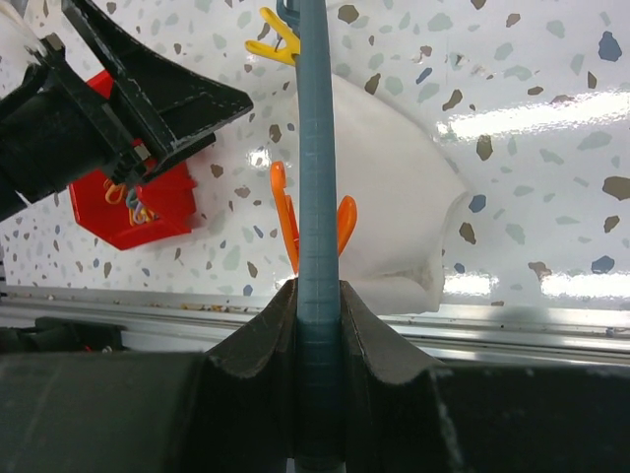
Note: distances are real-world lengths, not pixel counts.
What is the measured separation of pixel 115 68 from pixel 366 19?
0.228 meters

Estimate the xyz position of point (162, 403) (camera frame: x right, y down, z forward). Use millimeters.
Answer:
(-13, 13, 32)

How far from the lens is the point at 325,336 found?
0.326ft

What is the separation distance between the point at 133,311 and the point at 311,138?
508 mm

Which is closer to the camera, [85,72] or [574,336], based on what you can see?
[574,336]

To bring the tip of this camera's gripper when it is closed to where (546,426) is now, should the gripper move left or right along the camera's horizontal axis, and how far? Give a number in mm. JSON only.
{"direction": "right", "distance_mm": 19}

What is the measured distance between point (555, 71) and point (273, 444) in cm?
33.1

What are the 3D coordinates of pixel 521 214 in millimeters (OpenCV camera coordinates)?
(159, -23, 309)

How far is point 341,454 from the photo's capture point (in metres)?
0.092

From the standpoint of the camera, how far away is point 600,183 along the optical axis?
28.3 cm

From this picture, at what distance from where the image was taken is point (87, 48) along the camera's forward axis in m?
0.518

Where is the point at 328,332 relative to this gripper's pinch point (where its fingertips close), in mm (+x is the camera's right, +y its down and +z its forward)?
(3, 5, -50)

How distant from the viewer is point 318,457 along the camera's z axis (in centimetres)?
9.2

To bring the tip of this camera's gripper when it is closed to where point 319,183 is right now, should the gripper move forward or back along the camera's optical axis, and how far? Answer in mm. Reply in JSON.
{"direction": "back", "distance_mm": 43}

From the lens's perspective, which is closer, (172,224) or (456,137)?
(456,137)

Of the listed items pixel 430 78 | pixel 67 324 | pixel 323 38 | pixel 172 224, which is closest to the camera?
pixel 323 38

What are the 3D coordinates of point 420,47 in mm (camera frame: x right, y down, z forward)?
(84, -167, 330)

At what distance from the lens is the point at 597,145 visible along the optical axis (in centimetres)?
28.2

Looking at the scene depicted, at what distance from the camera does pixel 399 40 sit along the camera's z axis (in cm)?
33.7

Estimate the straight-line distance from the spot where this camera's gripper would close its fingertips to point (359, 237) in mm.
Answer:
180

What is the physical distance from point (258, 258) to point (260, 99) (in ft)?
0.557

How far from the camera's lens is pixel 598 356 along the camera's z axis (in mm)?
294

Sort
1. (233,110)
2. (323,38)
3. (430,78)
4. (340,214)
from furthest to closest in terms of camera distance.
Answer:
(430,78)
(233,110)
(340,214)
(323,38)

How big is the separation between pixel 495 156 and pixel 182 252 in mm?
364

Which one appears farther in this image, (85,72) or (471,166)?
(85,72)

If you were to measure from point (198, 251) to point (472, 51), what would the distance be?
353 mm

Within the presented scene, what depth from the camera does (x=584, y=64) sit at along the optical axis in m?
0.280
